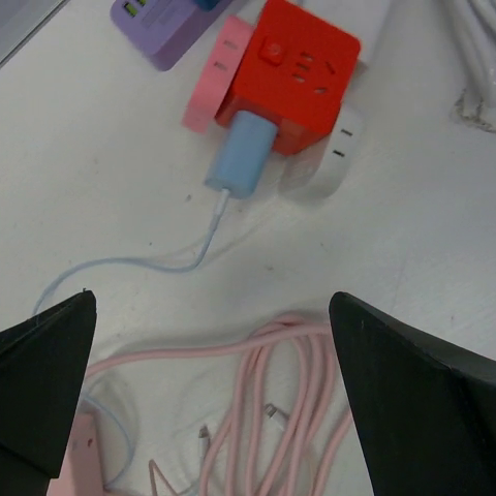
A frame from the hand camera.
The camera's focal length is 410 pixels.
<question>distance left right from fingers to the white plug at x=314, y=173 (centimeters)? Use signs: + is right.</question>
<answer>+5.7</answer>
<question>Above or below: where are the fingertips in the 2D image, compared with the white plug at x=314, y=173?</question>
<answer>below</answer>
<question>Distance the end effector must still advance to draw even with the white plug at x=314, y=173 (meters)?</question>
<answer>0.100</answer>
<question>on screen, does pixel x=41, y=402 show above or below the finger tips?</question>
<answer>below</answer>
